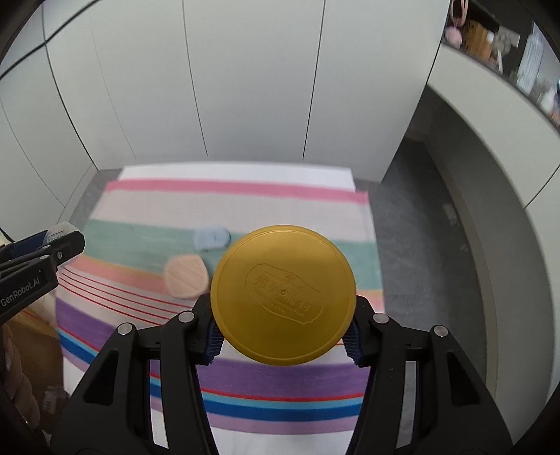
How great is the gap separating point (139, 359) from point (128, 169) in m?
0.514

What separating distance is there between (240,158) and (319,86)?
0.504m

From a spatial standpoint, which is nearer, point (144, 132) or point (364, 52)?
point (364, 52)

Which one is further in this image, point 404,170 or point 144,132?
point 404,170

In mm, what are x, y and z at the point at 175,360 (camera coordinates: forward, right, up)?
(55, -34, -45)

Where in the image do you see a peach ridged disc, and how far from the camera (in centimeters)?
[186,277], 26.7 centimeters

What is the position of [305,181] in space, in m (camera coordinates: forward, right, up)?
(0.412, 0.049, 0.085)

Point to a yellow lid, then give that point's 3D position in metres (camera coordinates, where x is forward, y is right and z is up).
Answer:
[284,298], at (0.081, 0.002, -0.028)

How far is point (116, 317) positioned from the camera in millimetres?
249

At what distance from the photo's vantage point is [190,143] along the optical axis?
0.920m

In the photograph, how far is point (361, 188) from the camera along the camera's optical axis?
3.391ft

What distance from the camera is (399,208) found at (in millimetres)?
980

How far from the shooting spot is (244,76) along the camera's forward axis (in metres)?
0.626

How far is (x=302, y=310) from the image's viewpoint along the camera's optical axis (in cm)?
8.0

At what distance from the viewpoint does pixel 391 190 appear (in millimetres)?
1043

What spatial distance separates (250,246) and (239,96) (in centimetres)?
79.8

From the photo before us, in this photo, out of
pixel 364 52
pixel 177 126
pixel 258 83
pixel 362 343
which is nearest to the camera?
pixel 362 343

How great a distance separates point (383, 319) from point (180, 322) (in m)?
0.084

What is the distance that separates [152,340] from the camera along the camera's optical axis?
6.7 centimetres
